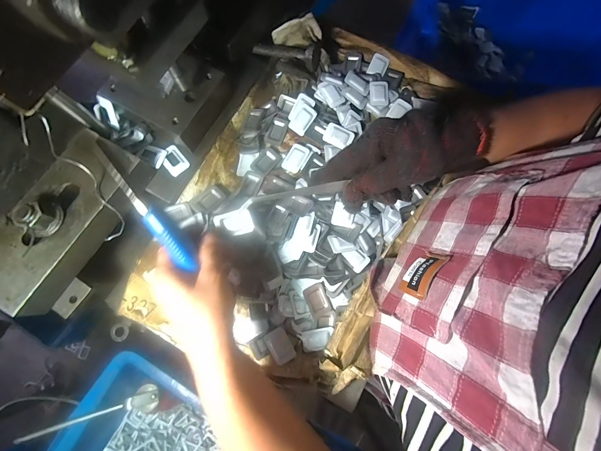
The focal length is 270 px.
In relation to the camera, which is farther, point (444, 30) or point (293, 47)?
point (444, 30)

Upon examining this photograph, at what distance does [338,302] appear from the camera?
0.337m

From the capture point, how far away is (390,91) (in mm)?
397

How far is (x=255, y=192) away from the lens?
0.370m

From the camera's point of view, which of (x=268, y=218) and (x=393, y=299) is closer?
(x=393, y=299)

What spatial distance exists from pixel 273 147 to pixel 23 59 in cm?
28.0

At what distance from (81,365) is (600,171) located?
1.501 meters

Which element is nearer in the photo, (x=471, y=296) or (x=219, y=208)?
(x=471, y=296)

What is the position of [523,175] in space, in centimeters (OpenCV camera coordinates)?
(17.9, -4.0, 21.5)

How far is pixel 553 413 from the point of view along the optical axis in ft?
0.454

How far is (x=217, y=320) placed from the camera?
0.223m

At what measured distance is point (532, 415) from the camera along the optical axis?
14.3 centimetres

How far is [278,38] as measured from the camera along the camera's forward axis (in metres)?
0.392

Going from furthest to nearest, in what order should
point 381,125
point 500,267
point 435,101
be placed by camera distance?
point 435,101 → point 381,125 → point 500,267

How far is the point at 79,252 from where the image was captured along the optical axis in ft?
0.971

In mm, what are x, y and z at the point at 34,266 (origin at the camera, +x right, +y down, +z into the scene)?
(-273, 43, 277)

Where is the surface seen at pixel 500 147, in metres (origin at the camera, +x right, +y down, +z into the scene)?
(0.218, -0.085, 0.293)

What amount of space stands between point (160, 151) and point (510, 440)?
419 mm

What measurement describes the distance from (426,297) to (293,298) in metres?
0.159

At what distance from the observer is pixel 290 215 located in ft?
1.139

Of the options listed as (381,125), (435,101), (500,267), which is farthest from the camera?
(435,101)

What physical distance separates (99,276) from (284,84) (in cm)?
35.5

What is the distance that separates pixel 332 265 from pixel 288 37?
327mm
